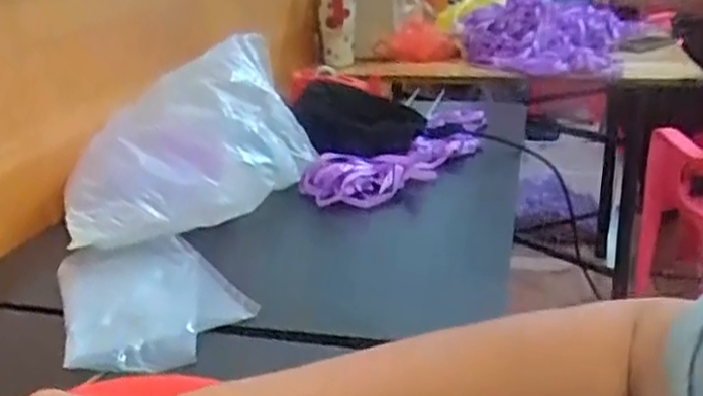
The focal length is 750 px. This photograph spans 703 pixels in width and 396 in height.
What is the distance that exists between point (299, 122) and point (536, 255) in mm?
1493

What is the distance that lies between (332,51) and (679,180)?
102.0 centimetres

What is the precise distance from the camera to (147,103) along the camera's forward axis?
81.7cm

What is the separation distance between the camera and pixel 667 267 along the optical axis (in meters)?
2.34

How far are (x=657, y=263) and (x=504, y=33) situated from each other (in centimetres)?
99.0

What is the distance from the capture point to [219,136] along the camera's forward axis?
0.81 meters

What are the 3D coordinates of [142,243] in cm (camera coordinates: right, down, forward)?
(-19.8, 4.4, 71.3)

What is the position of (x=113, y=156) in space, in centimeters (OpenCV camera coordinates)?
(-24.4, -4.3, 77.0)

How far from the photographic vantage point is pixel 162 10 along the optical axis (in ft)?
3.70

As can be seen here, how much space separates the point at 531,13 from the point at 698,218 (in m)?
0.79

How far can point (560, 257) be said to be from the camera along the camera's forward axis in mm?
2288

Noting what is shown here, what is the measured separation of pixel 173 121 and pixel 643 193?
166.1 centimetres

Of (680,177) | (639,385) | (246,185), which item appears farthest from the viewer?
(680,177)

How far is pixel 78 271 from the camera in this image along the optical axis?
0.67 meters

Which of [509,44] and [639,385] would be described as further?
[509,44]

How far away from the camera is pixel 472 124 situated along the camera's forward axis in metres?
1.20

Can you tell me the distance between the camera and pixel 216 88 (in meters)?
0.85

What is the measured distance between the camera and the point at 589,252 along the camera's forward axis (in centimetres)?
230.3

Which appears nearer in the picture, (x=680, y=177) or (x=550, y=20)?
(x=550, y=20)

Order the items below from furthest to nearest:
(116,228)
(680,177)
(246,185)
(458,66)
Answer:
(680,177)
(458,66)
(246,185)
(116,228)

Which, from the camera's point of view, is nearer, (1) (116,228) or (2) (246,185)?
(1) (116,228)

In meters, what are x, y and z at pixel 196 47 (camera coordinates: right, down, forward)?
(-0.259, -0.250, 1.253)

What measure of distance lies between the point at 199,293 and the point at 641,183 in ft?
5.59
